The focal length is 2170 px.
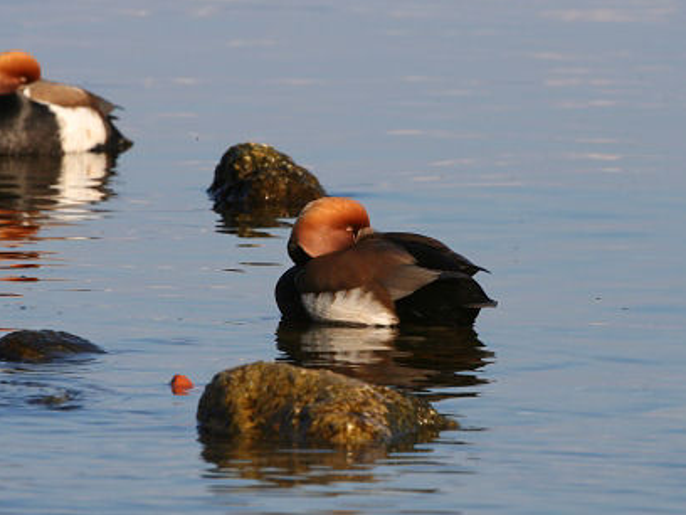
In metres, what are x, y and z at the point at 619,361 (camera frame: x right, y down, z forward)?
(1.76, 0.66, 13.73)

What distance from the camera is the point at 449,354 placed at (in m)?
14.4

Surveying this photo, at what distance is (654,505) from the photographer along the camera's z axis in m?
10.1

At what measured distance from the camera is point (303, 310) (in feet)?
50.6

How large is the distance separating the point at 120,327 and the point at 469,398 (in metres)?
2.89

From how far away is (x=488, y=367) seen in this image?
13.7 meters

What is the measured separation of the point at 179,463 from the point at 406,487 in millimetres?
1211

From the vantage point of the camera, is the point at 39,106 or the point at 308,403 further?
the point at 39,106

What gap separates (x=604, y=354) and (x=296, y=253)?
9.84ft

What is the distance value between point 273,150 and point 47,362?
7.54 meters

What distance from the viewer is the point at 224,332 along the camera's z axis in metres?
14.7

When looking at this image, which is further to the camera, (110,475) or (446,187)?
(446,187)

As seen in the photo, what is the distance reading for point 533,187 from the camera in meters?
20.1

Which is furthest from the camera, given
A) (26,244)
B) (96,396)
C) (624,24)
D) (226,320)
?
(624,24)

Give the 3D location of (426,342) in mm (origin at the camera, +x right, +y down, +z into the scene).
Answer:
(576, 588, 14994)

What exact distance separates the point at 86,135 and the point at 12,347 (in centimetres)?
1054

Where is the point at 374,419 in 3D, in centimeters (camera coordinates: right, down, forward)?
(16, 85, 1138)

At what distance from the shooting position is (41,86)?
24388mm

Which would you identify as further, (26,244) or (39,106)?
(39,106)

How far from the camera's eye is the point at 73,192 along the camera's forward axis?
843 inches

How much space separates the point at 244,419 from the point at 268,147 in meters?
9.11

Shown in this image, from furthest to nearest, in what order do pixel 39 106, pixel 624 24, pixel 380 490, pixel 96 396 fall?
pixel 624 24, pixel 39 106, pixel 96 396, pixel 380 490

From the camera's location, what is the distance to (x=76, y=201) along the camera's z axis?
20804 millimetres
